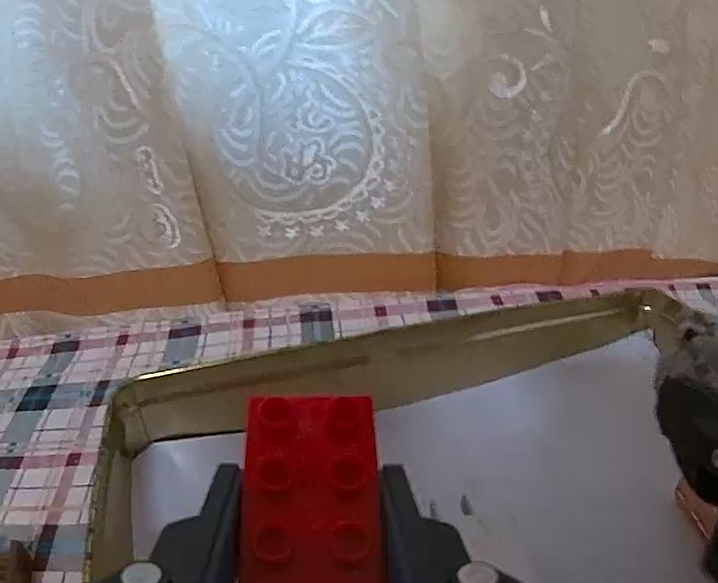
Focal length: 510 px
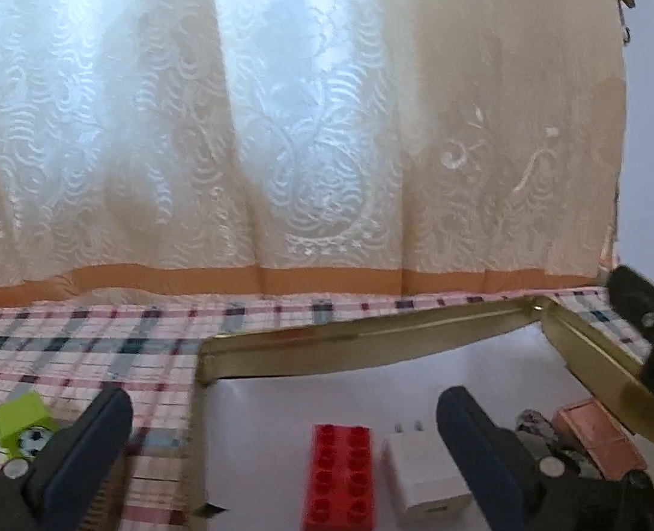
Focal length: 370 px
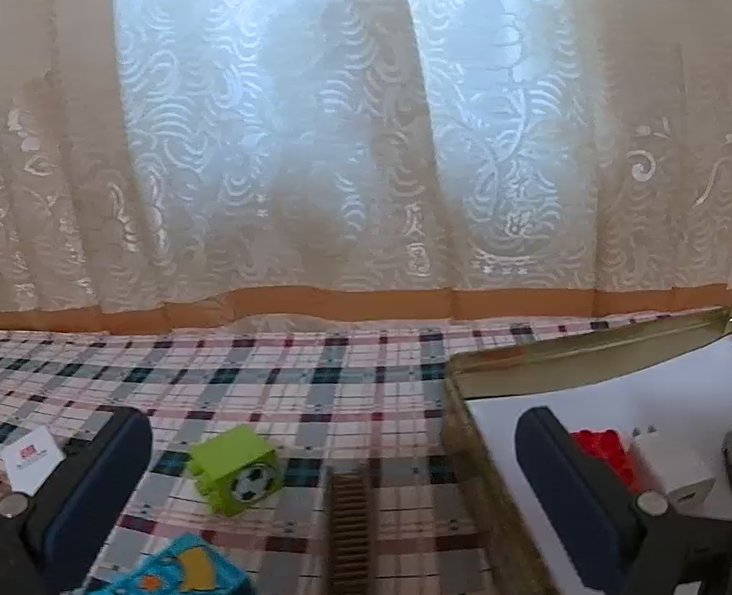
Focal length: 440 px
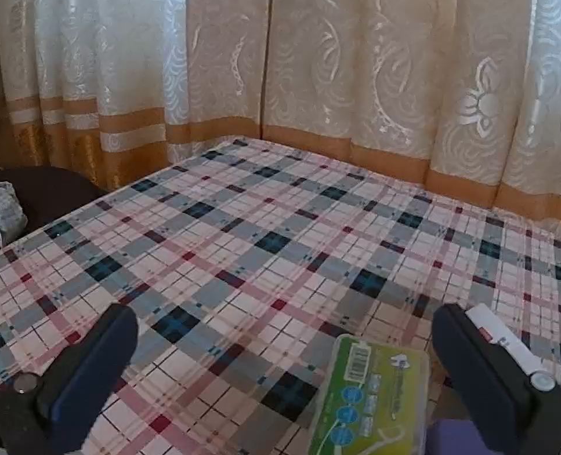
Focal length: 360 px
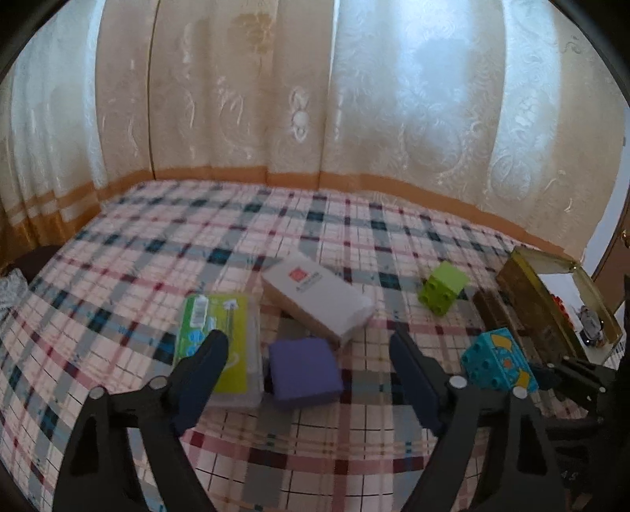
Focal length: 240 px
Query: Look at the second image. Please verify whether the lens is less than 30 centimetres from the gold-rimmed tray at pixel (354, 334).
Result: Yes.
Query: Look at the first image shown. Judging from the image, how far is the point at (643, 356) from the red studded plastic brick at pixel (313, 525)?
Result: I get 24.0 centimetres.
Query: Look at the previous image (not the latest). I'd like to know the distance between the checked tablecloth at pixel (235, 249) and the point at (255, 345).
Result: That's roughly 9.4 centimetres.
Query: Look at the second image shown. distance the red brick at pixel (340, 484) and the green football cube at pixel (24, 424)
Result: About 18.5 centimetres apart.
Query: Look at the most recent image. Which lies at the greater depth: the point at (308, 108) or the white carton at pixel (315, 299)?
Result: the point at (308, 108)
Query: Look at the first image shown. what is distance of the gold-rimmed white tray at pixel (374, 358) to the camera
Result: Estimated at 22.2 centimetres.
